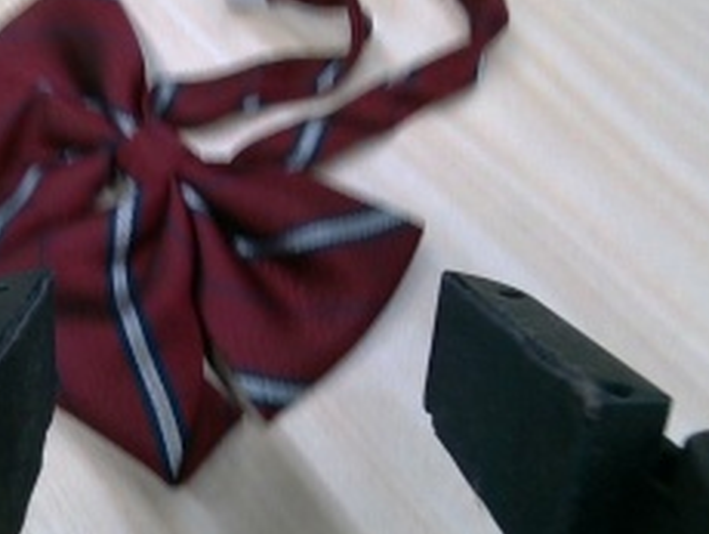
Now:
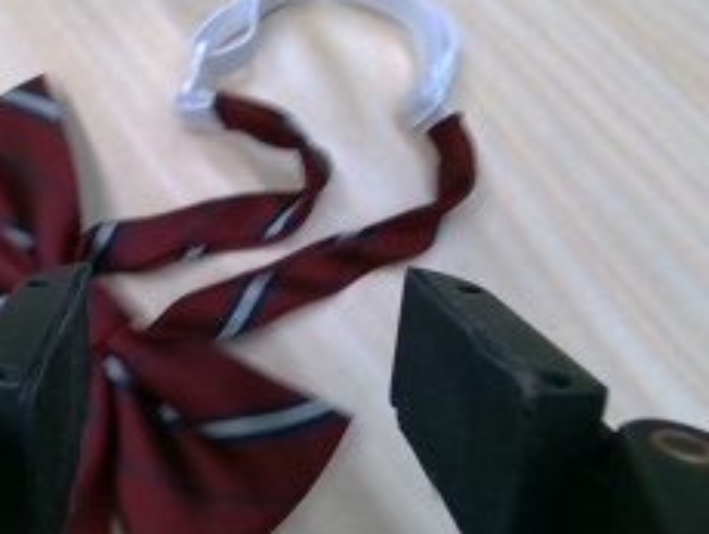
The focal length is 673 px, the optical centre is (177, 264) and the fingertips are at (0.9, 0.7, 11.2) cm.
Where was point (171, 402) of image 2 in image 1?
[244, 229]
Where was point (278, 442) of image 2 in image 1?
[360, 249]
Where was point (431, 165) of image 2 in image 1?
[462, 20]
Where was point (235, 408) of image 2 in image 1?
[313, 224]
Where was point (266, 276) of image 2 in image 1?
[322, 122]
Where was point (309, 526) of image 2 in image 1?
[394, 338]
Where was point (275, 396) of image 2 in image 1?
[351, 207]
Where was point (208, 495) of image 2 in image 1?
[289, 312]
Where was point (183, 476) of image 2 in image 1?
[264, 296]
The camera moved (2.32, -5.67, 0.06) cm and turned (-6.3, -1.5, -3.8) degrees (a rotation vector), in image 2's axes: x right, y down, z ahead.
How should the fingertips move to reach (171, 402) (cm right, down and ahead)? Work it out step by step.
In image 1: (244, 229)
Lens distortion: small
With the camera's turn undone = (244, 229) rotated by (6.3, 1.5, 3.8) degrees = (267, 159)
Disparity in y = 159 − 402 = -243 px
Pixels from centre = 159 − 264 = -105 px
Depth = (focal length × move down − pixels from centre × move ahead) / disparity = (673 × (-5.67) − (-105) × 0.06) / (-243) = (-3815.91 − (-6.3)) / (-243) = -3809.61 / (-243) = 15.7 cm
Right of the camera = (x − centre x) × depth / focal length = (171 − 177) × 15.7 / 673 = -0.1 cm
Down from the camera = (y − centre y) × depth / focal length = (402 − 264) × 15.7 / 673 = 3.2 cm
Offset = (right, down, depth) − fingertips = (-0.1, 3.2, 15.7) − (0.9, 0.7, 11.2) = (-1.0, 2.5, 4.5) cm
Would the fingertips close on that exact spot? no
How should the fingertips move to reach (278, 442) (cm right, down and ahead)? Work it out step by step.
In image 1: (360, 249)
Lens distortion: small
With the camera's turn undone = (360, 249) rotated by (6.3, 1.5, 3.8) degrees = (384, 187)
Disparity in y = 187 − 442 = -255 px
Pixels from centre = 187 − 264 = -77 px
Depth = (focal length × move down − pixels from centre × move ahead) / disparity = (673 × (-5.67) − (-77) × 0.06) / (-255) = (-3815.91 − (-4.62)) / (-255) = -3811.29 / (-255) = 14.9 cm
Right of the camera = (x − centre x) × depth / focal length = (278 − 177) × 14.9 / 673 = 2.2 cm
Down from the camera = (y − centre y) × depth / focal length = (442 − 264) × 14.9 / 673 = 3.9 cm
Offset = (right, down, depth) − fingertips = (2.2, 3.9, 14.9) − (0.9, 0.7, 11.2) = (1.3, 3.2, 3.7) cm
Would the fingertips close on that exact spot? no
